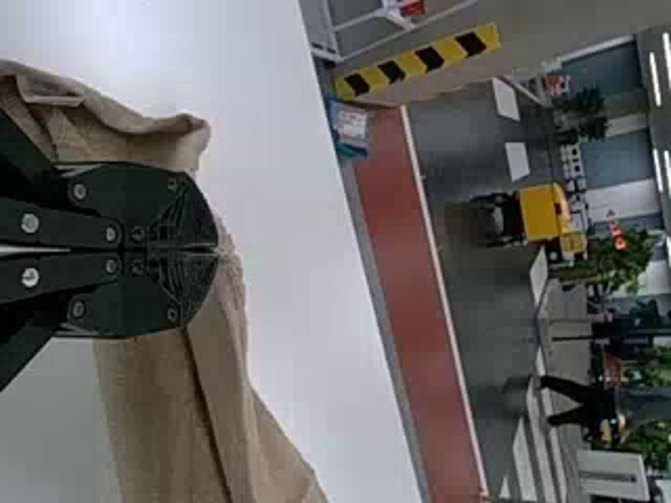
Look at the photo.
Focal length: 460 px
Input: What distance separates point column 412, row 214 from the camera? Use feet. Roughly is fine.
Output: roughly 10 ft
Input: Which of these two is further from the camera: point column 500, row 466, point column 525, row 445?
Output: point column 525, row 445
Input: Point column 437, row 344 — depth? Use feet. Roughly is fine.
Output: roughly 10 ft
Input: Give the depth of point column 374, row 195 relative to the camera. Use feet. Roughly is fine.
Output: roughly 8 ft
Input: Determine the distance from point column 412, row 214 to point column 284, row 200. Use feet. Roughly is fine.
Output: roughly 8 ft
